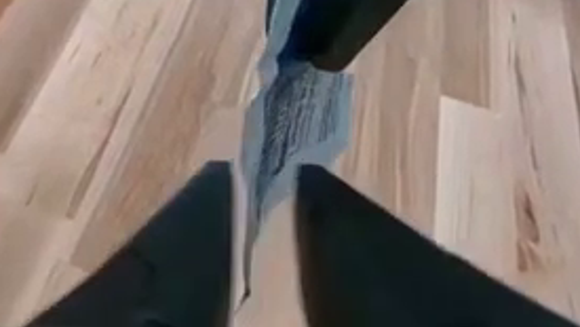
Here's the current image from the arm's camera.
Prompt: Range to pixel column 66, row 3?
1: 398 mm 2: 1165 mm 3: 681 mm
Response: 1: 398 mm

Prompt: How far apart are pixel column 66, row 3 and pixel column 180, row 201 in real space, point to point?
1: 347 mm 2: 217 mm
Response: 1: 347 mm

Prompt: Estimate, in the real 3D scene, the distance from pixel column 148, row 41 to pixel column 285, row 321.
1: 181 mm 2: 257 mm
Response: 1: 181 mm

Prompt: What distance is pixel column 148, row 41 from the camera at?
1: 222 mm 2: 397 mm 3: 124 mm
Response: 2: 397 mm

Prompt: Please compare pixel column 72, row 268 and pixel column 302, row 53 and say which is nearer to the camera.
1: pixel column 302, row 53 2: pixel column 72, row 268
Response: 1: pixel column 302, row 53

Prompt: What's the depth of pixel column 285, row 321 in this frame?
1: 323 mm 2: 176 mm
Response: 1: 323 mm

